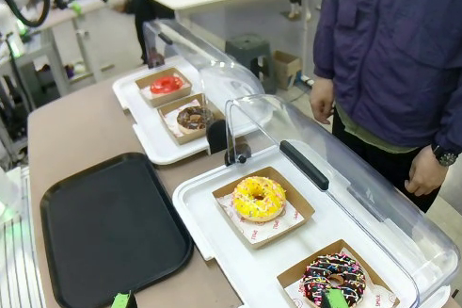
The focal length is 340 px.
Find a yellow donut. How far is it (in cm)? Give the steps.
Location: (260, 198)
Edges: (233, 199), (285, 199)
Size in the image = 285 - 233 = 52 px
True size: about 9.0 cm
Distance = focal length * true size / size in the image = 340 * 9.0 / 52 = 58.8 cm
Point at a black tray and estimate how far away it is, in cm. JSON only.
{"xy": [117, 236], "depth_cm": 59.1}
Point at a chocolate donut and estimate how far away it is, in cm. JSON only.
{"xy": [339, 267], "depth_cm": 48.1}
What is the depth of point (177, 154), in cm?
70.3
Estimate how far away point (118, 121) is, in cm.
85.1
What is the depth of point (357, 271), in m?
0.475
